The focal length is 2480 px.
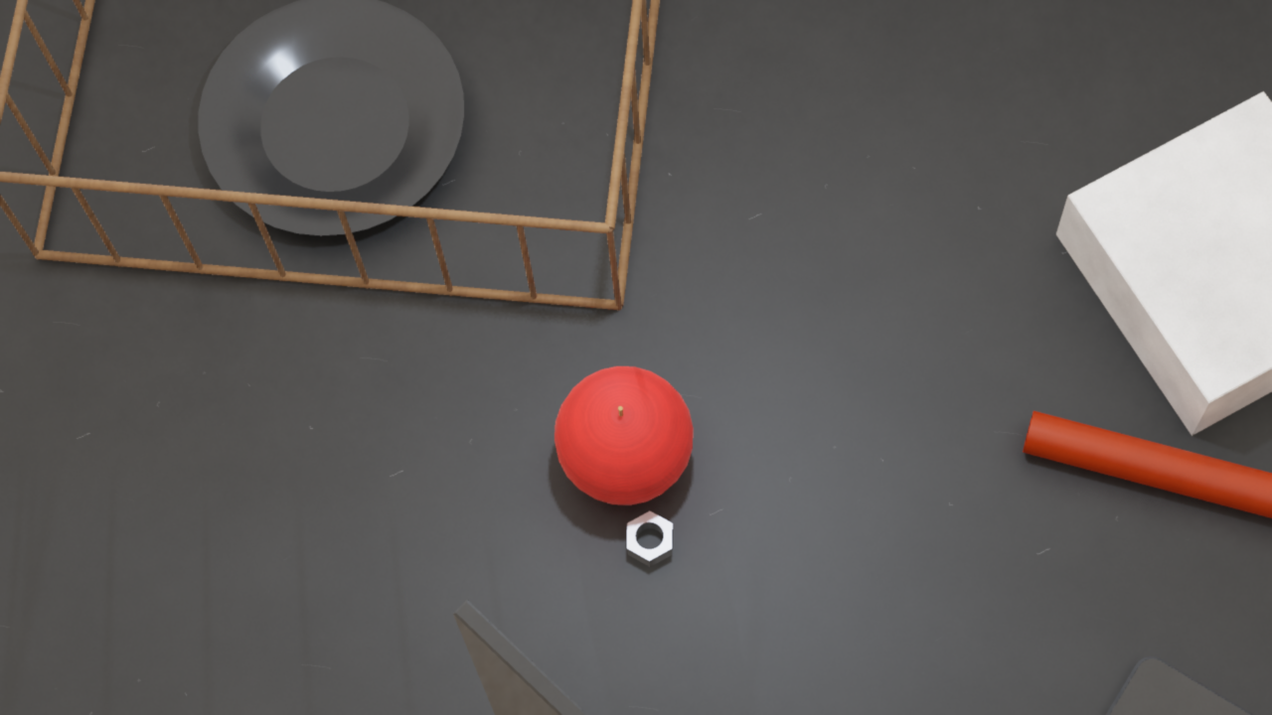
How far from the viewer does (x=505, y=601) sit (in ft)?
4.675

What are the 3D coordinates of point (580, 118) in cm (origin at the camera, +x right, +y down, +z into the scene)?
(-3.4, -14.7, 153.2)

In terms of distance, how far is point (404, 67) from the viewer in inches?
60.60

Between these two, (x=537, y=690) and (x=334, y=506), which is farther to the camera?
(x=334, y=506)

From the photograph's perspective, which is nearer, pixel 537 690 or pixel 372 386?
pixel 537 690

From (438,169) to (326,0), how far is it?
0.138 m

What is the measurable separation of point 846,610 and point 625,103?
31.4 cm

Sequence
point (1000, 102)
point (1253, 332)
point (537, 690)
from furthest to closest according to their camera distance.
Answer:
point (1000, 102)
point (1253, 332)
point (537, 690)

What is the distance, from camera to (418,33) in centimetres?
153.8

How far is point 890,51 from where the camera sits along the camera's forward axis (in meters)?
1.540

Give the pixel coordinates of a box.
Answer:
(1189, 260)

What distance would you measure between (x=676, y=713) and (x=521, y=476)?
0.168 metres

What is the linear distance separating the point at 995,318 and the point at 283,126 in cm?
45.1

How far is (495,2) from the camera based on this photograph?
5.128 ft

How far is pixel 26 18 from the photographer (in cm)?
144.9

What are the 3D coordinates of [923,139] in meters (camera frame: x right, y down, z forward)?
(0.176, -0.133, 1.518)

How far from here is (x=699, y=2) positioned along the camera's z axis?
1558mm

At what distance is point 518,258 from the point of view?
1500 millimetres
